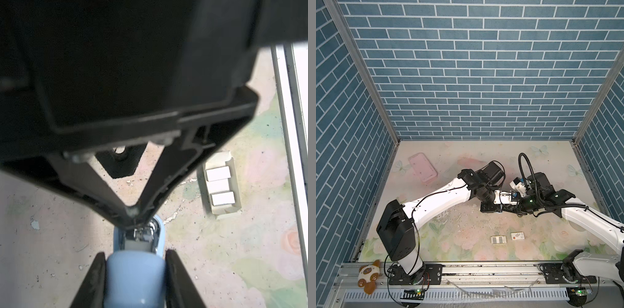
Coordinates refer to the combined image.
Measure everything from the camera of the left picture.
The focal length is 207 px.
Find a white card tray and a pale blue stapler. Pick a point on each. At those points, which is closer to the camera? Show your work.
White card tray: at (224, 213), depth: about 23.5 cm
Pale blue stapler: at (135, 284), depth: about 7.0 cm
Compare the depths: 7.0 < 23.5
Closer to the camera: pale blue stapler
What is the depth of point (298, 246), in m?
0.234
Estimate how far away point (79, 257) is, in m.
0.252
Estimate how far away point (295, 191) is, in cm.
23.6
